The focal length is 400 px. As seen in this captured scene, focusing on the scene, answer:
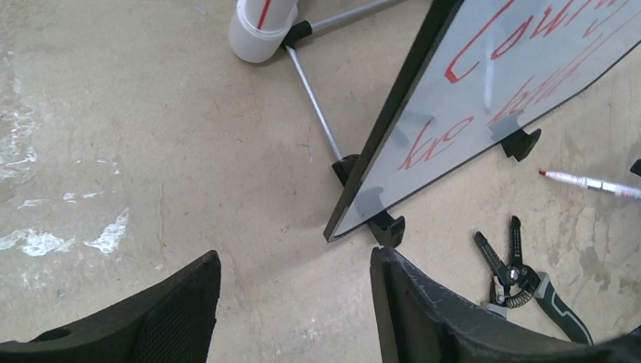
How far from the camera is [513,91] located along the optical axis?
0.653 ft

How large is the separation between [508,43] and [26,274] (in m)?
0.269

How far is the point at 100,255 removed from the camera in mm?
239

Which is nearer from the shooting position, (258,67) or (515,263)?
(258,67)

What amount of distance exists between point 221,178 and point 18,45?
14.1 centimetres

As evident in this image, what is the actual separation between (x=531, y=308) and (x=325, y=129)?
0.240 m

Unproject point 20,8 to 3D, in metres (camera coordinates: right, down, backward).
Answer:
(-0.179, -0.103, -0.238)

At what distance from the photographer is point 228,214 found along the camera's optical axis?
0.266 m

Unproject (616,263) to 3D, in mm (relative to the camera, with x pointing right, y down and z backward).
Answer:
(291, 81, -383)

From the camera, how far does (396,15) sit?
32.5 cm

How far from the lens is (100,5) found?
25.3cm

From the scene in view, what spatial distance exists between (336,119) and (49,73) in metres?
0.186

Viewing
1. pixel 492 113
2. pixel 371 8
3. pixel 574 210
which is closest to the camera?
pixel 492 113

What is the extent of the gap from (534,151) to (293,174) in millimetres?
229

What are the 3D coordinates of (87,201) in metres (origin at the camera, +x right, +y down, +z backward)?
(-0.141, 0.012, -0.240)

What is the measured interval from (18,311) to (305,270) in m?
0.170

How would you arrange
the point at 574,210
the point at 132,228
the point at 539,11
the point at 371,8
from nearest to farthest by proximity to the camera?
the point at 539,11
the point at 132,228
the point at 371,8
the point at 574,210

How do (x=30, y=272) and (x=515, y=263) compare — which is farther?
(x=515, y=263)

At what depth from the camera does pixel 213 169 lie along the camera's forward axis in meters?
0.266

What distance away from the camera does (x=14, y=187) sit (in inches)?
8.99

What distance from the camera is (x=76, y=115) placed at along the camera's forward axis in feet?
0.795

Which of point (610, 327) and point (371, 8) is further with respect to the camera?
point (610, 327)

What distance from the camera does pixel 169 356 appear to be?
0.086m
